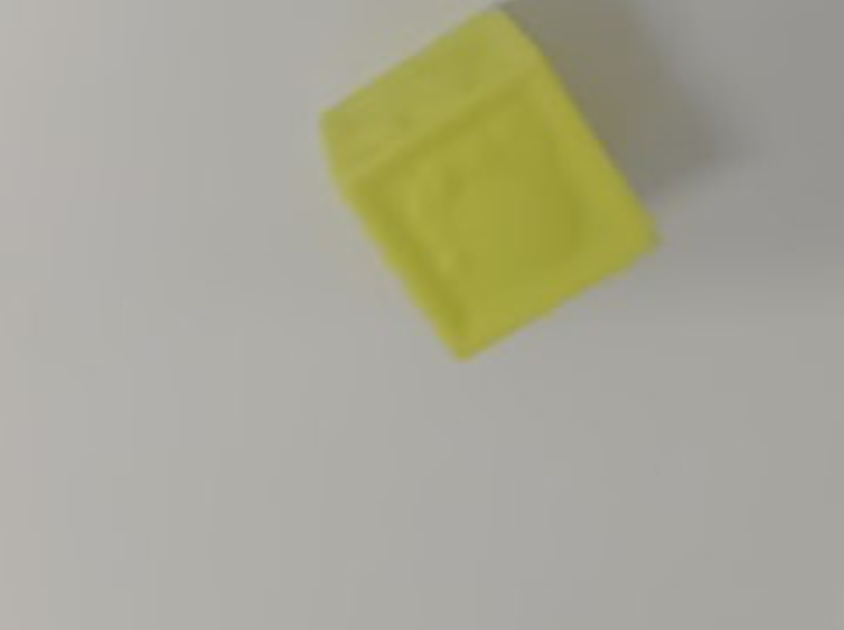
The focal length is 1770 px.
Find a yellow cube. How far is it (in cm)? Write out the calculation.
Position in the image: (488, 197)
Opposite edges: (404, 65), (560, 302)
Span in pixels = √((560 - 404)² + (302 - 65)²) = 284 px
Real span ≈ 6.8 cm
Distance = focal length × real span / span in pixels = 1770 × 6.8 / 284 = 42.4 cm
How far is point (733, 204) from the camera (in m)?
0.451
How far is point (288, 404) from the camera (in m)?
0.468
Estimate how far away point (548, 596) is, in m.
0.481
